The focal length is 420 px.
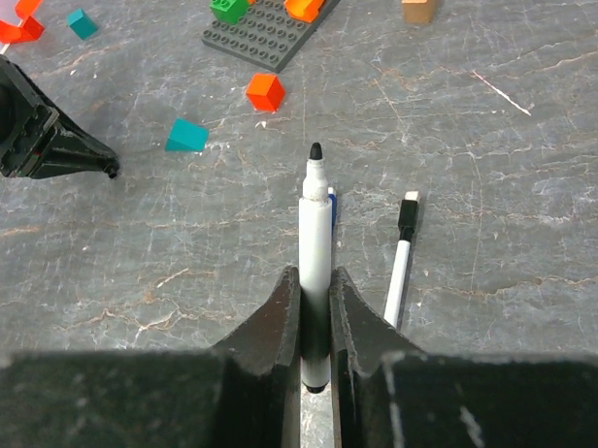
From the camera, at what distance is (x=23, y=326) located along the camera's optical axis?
1.377ft

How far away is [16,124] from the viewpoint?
37.8 centimetres

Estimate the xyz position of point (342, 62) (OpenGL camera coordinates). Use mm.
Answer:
(44, 162, -420)

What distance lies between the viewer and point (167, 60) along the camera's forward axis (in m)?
0.521

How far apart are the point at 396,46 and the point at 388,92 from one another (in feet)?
0.188

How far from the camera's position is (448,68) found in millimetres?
374

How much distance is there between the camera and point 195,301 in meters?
0.363

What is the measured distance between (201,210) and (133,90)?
0.218 m

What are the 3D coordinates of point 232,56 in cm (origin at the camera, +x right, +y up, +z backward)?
(-7.5, 19.1, -48.3)

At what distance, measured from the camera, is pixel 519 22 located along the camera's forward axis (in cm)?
36.7

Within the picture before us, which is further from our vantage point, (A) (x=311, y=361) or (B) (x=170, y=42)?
(B) (x=170, y=42)

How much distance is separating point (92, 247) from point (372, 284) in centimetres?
28.8

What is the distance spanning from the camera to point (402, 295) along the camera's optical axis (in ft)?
0.995

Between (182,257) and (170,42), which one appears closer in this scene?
(182,257)

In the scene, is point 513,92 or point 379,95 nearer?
point 513,92

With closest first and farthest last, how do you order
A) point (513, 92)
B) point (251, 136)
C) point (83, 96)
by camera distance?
1. point (513, 92)
2. point (251, 136)
3. point (83, 96)

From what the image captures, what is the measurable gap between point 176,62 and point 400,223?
0.357m

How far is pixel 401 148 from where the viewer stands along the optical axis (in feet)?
1.166

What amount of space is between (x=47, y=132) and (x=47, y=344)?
0.195 meters

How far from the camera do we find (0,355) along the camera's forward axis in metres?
0.414

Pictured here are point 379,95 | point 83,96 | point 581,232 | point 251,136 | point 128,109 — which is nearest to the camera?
point 581,232

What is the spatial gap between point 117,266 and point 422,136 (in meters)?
0.307

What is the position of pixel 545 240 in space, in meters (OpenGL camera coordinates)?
(0.173, -0.012, -0.284)
